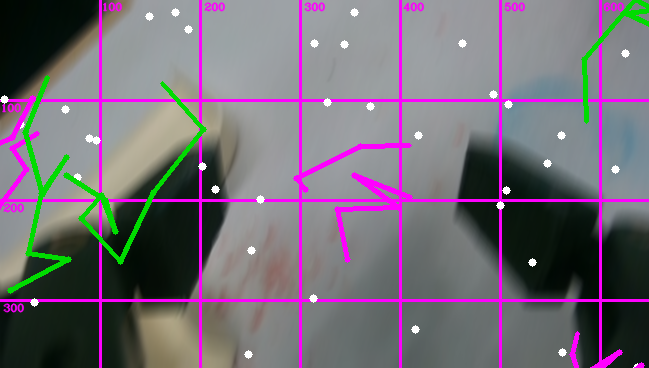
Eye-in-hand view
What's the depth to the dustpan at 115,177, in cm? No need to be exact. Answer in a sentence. It's roughly 22 cm from the lens.
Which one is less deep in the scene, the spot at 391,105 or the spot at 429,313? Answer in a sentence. That would be the spot at 429,313.
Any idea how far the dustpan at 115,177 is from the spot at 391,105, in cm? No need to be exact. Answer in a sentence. The distance is about 18 cm.
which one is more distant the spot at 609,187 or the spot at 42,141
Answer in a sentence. The spot at 42,141 is farther.
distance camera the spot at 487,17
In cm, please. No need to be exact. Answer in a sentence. It's roughly 17 cm from the lens.
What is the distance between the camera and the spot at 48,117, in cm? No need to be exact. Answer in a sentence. The camera is 29 cm from the spot at 48,117.
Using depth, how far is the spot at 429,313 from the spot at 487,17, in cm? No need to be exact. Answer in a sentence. My estimate is 15 cm.
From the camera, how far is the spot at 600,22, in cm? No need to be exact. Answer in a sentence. I'd say 15 cm.
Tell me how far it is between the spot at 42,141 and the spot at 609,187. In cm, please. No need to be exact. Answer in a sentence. They're about 37 cm apart.
